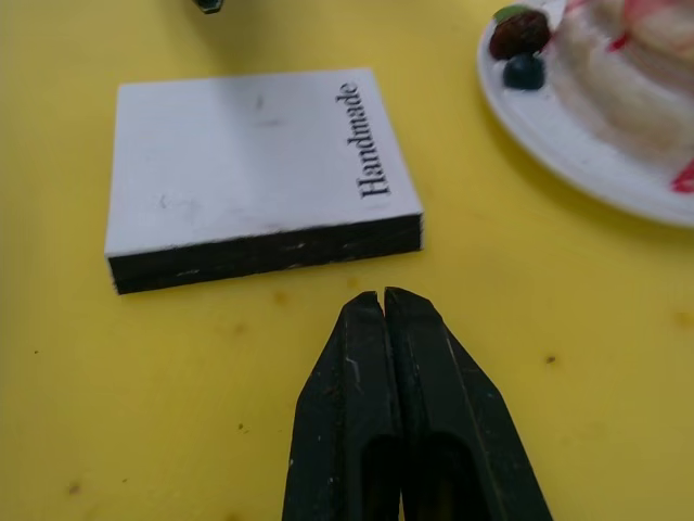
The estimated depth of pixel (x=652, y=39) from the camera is 10.9 centimetres.
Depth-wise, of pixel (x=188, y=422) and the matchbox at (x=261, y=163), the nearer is pixel (x=188, y=422).
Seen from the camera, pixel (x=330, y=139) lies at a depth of 13.2 centimetres.
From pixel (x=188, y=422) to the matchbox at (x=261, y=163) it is 7.2 centimetres.
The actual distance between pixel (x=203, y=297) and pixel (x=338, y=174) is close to 5.2 centimetres.
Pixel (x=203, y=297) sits 11.4 centimetres from the camera.
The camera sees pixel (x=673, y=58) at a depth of 10.8 centimetres.
